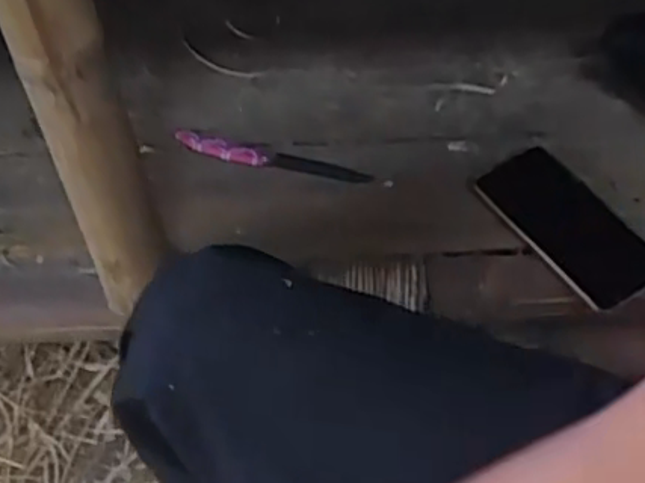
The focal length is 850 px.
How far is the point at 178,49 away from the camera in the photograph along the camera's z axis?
92.0 cm

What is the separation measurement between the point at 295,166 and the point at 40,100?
30.0 centimetres

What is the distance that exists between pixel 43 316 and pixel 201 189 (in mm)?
181

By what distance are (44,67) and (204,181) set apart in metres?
0.287

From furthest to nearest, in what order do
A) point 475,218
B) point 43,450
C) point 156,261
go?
point 43,450
point 475,218
point 156,261

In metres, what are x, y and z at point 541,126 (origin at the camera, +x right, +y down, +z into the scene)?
(0.203, -0.107, 0.795)

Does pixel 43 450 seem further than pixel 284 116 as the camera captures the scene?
Yes

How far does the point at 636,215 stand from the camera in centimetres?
73.2

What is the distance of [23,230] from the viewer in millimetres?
761

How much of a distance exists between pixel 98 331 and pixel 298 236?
0.625ft

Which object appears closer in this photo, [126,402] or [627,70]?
[126,402]

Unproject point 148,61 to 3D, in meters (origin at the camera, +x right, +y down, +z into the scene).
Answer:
(-0.189, -0.196, 0.912)

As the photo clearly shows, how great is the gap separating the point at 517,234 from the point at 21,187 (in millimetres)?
456

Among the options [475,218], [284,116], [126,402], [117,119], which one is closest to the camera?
[126,402]

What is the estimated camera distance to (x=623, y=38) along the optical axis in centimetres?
79.3

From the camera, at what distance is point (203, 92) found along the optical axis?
85.0cm

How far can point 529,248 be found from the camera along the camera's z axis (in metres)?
0.717

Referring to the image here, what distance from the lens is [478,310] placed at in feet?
2.351

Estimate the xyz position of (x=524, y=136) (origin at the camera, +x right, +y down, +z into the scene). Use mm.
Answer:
(187, -97, 791)

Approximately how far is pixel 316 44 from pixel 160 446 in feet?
1.770

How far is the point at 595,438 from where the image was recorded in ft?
1.046

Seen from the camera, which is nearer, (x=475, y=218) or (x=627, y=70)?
(x=475, y=218)

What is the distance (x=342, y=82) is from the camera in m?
0.867
